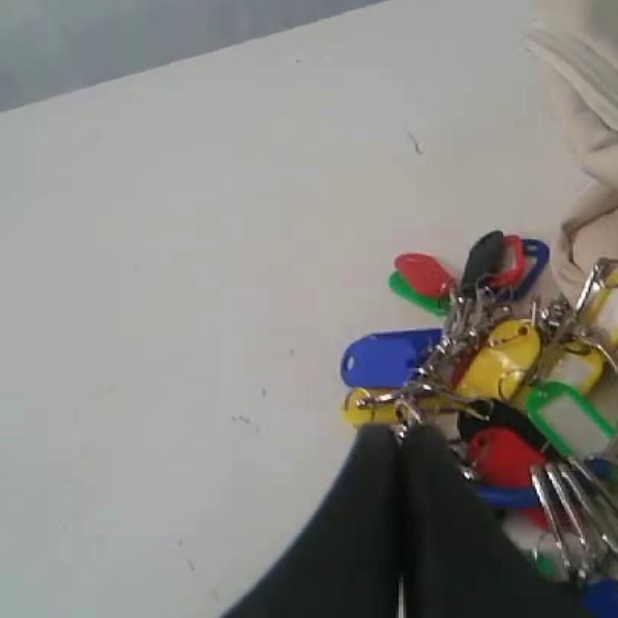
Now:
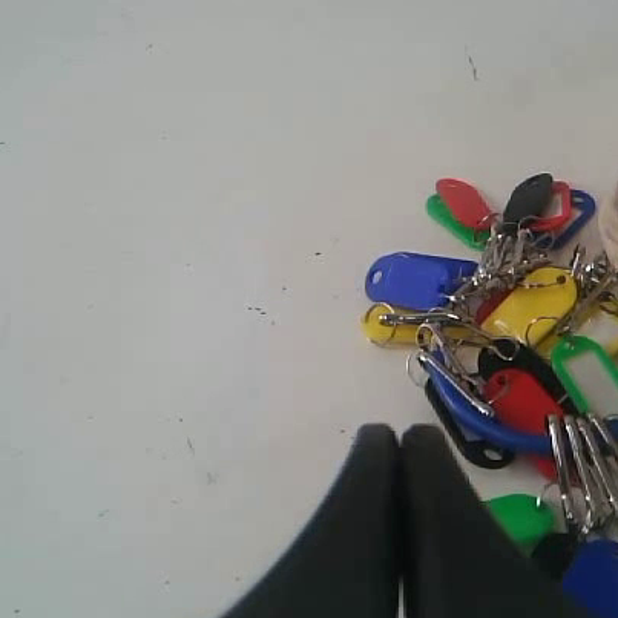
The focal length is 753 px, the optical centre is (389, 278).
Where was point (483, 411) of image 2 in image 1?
[468, 476]
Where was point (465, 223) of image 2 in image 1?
[426, 293]
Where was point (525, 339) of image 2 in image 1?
[499, 395]
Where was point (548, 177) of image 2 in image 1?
[498, 233]
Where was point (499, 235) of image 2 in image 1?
[459, 298]
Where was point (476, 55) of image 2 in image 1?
[415, 131]
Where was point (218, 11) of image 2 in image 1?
[171, 138]
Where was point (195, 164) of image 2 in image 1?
[167, 288]
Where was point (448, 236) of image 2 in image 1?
[413, 309]
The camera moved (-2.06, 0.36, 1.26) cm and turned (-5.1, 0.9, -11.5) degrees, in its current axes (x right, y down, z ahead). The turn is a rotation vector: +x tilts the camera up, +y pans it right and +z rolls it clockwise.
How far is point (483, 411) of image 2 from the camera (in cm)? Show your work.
Match in image 1: (468, 476)
Lens distortion: small
Without the rotation = (468, 476) rotated by (5.1, -0.9, 11.5) degrees = (421, 416)
Shift in x = 421 - 483 = -62 px
Pixels from centre = 421 - 389 = 32 px
Depth = (focal length * move right - pixels from centre * move ahead) / shift = (753 * (-2.06) - 32 * 1.26) / (-62) = (-1551.18 - 40.32) / (-62) = -1591.5 / (-62) = 25.7 cm
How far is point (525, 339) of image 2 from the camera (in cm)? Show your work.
Match in image 1: (499, 395)
Lens distortion: small
Without the rotation = (499, 395) rotated by (5.1, -0.9, 11.5) degrees = (467, 345)
Shift in x = 467 - 525 = -58 px
Pixels from centre = 467 - 389 = 78 px
Depth = (focal length * move right - pixels from centre * move ahead) / shift = (753 * (-2.06) - 78 * 1.26) / (-58) = (-1551.18 - 98.28) / (-58) = -1649.46 / (-58) = 28.4 cm
